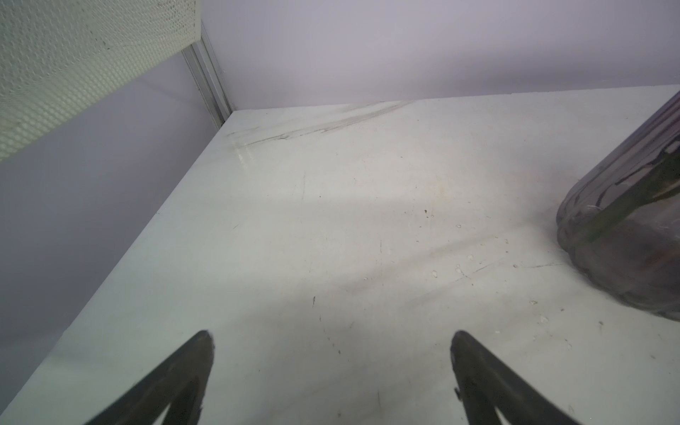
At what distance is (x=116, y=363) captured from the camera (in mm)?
176

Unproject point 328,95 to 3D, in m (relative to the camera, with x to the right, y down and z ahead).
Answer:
(-0.011, -0.188, 0.423)

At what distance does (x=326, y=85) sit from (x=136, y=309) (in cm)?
38.2

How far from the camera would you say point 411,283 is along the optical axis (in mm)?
186

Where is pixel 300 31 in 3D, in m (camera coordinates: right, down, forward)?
(-0.052, -0.254, 0.363)

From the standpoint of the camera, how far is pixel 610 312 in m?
0.155

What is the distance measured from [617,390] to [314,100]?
45.3 centimetres

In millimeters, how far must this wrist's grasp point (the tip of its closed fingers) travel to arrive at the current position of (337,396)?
76

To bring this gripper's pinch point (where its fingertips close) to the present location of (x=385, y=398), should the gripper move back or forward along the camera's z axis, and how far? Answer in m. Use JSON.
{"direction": "forward", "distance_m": 0.047}

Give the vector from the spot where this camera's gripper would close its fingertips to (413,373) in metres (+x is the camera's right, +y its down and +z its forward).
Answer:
(0.049, 0.045, 0.053)

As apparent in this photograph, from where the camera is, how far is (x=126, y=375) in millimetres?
170

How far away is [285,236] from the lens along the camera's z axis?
0.765ft

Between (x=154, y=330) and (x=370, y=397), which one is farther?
(x=154, y=330)

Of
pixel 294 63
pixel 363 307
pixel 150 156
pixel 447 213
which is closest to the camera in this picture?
pixel 363 307

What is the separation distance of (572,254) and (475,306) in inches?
3.13

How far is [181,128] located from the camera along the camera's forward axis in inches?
14.45

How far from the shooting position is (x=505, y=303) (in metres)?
0.167

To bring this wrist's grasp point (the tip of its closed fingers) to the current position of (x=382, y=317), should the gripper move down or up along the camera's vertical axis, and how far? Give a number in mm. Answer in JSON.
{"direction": "down", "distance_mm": 23}

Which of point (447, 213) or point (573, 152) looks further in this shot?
point (573, 152)

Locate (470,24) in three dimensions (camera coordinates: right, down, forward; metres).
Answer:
(0.186, -0.236, 0.326)

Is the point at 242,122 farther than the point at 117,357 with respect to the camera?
Yes

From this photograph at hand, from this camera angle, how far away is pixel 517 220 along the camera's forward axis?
20.8 centimetres

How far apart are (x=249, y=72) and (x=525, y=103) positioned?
430mm

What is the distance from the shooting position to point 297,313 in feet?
0.599

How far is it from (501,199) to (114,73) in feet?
1.034

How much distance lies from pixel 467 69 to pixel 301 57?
0.259 meters

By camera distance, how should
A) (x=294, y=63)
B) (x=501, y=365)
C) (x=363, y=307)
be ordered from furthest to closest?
(x=294, y=63)
(x=363, y=307)
(x=501, y=365)
